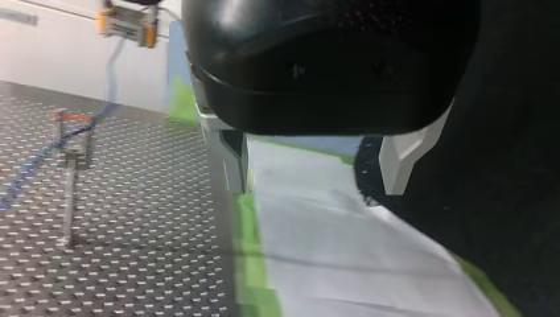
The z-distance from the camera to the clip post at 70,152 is 0.404 m.
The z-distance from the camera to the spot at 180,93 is 0.834 m.
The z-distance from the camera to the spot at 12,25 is 1.071 m.
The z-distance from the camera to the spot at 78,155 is 0.407 m.
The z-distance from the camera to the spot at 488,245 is 0.695 m.
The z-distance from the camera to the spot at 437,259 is 0.706 m.
